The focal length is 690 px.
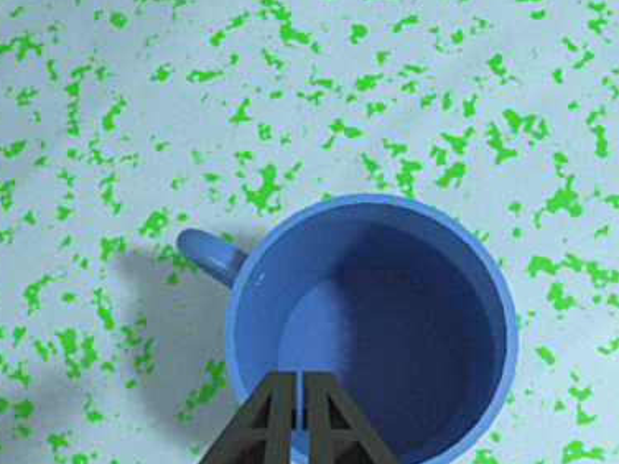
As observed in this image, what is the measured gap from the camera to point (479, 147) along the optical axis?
0.998 feet

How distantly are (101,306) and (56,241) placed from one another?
0.04 meters

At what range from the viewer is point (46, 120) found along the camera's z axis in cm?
33.1

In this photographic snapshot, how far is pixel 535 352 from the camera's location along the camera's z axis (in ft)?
0.91

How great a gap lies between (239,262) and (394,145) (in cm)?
11.9

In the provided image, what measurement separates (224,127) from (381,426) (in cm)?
15.1

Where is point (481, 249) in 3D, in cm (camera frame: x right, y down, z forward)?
(4.9, 0.5, 19.9)

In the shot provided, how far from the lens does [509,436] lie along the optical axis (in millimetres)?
271

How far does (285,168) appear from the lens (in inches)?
12.24

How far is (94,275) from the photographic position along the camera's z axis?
12.07 inches

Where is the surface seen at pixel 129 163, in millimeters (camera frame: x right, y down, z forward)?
(-84, -32, 320)

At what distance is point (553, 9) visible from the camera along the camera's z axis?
318mm

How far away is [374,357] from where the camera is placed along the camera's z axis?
0.28m
